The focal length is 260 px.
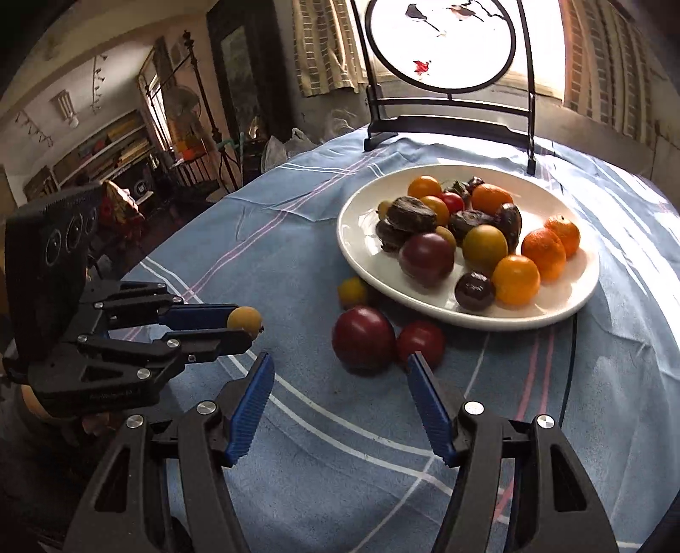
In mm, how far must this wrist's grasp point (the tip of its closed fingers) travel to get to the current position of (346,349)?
23

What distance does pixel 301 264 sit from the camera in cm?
26.0

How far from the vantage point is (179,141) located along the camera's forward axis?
224.3 cm

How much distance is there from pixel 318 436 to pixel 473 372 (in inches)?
4.09

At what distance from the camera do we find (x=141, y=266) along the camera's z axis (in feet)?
1.077

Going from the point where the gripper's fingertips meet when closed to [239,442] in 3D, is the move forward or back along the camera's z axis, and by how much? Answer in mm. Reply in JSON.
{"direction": "back", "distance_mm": 59}

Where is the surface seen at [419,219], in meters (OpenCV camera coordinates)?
(0.058, -0.053, 0.186)

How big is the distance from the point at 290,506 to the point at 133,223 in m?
2.988

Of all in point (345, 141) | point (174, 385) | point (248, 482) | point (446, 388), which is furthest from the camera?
point (345, 141)

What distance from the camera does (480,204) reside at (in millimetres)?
223

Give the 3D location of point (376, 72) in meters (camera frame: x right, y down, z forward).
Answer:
(0.187, -1.162, 1.037)

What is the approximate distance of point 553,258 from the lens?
15.6 cm

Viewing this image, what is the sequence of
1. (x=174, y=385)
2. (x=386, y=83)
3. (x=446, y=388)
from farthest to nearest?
(x=386, y=83), (x=174, y=385), (x=446, y=388)

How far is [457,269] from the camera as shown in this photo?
205 mm

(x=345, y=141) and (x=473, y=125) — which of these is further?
(x=345, y=141)

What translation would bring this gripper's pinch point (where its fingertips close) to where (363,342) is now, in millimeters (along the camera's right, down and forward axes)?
(11, -6, 20)

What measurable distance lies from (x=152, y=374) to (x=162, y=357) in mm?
13

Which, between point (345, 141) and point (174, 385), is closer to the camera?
point (174, 385)

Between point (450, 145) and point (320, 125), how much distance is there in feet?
3.797

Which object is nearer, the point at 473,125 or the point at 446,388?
the point at 446,388

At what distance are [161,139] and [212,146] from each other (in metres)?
1.839

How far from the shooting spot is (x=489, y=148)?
437 millimetres

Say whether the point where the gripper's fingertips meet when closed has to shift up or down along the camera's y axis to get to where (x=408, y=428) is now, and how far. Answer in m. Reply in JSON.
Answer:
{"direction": "down", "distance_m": 0.042}

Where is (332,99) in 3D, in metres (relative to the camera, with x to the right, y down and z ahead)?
(-0.052, -1.059, 1.175)

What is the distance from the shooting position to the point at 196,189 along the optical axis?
2.711 m

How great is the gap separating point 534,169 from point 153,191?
419.2 cm

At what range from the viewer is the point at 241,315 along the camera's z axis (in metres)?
0.161
